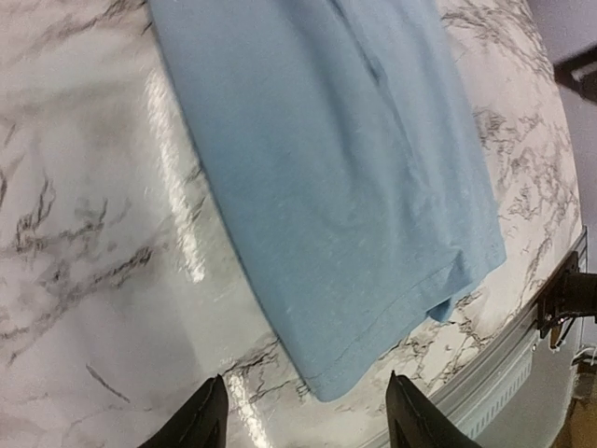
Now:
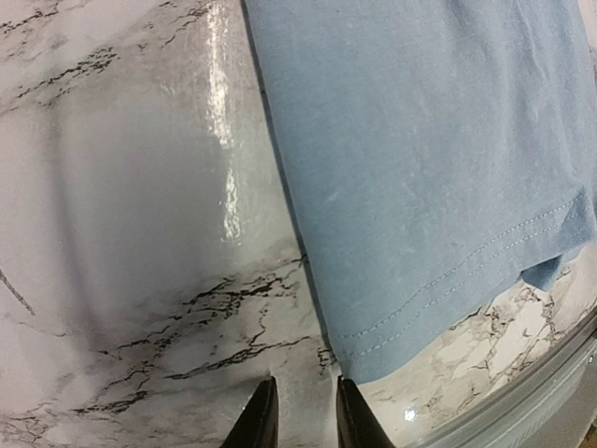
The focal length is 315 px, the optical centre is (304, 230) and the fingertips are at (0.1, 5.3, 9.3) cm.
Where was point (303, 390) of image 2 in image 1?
[292, 412]
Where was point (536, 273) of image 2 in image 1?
[437, 311]
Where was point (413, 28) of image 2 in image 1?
[321, 188]
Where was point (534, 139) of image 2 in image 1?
[416, 229]
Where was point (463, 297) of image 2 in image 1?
[382, 339]
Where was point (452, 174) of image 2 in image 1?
[358, 271]
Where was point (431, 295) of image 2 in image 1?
[360, 343]
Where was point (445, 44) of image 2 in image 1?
[345, 188]
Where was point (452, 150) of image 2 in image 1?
[356, 257]
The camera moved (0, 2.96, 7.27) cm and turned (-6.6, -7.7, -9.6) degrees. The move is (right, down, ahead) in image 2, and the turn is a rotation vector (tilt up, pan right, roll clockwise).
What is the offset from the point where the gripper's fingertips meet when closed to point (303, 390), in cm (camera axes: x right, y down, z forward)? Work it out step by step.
Match in image 1: (292, 412)
Lens distortion: too large to triangulate
Depth ≈ 10.3 cm
Right of the camera ≈ 0.0 cm
Down from the camera ≈ 5.7 cm
From the fingertips = (right, down, depth) − fingertips = (0.0, 5.7, 10.3) − (0.1, 5.3, 9.3) = (-0.1, 0.4, 1.0) cm
Between the fingers? maybe
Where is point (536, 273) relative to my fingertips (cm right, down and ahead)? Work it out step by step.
Match in image 1: (437, 311)
Lens distortion: too large to triangulate
Depth ≈ 11.9 cm
Right of the camera ≈ 10.9 cm
Down from the camera ≈ 2.0 cm
From the fingertips = (right, down, depth) − fingertips = (10.9, 2.0, 11.9) − (0.1, 5.3, 9.3) = (10.8, -3.3, 2.6) cm
Between the fingers? no
